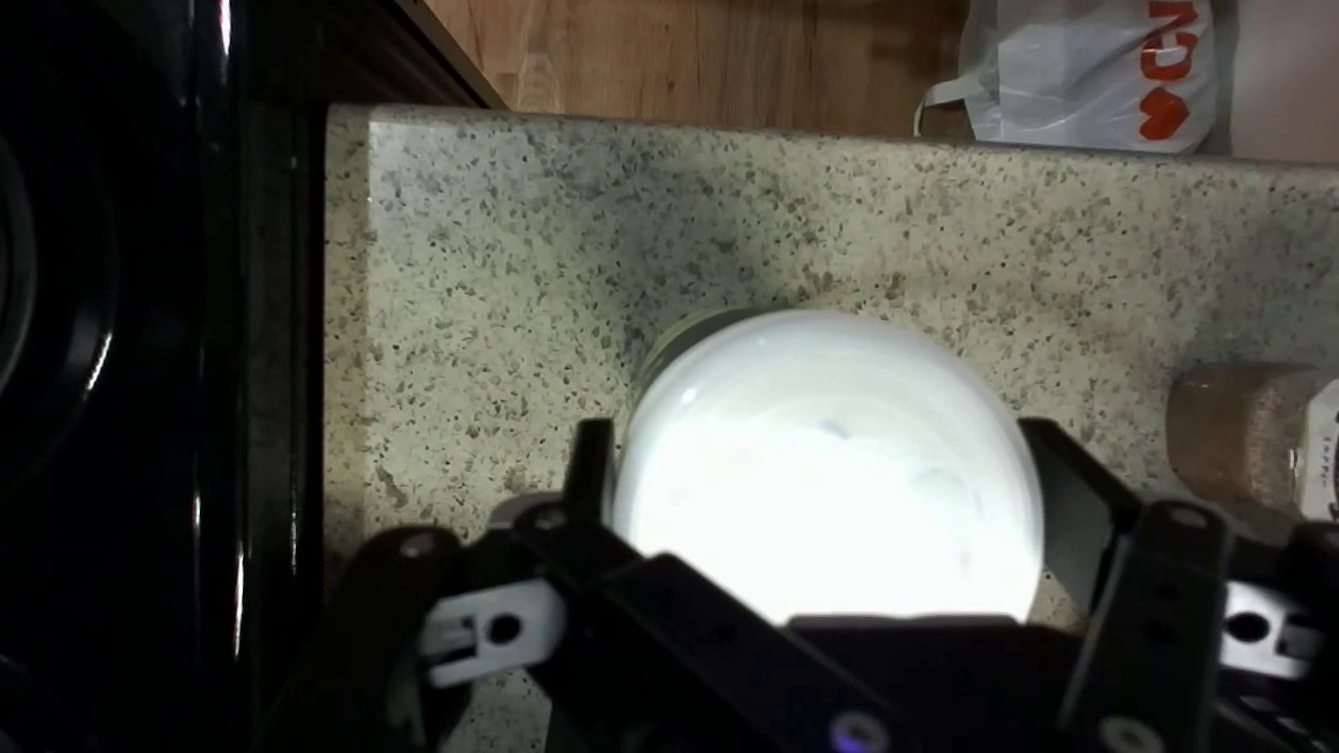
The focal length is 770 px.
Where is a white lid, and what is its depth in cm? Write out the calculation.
Position in the image: (830, 472)
Endpoints: (620, 468), (1033, 464)
Span in pixels = √((1033 − 620)² + (468 − 464)²) = 413 px
Physical span ≈ 8.2 cm
Distance = focal length × physical span / span in pixels = 770 × 8.2 / 413 = 15.3 cm
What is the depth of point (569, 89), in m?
1.152
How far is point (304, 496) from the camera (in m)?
0.347
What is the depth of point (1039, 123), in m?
1.035
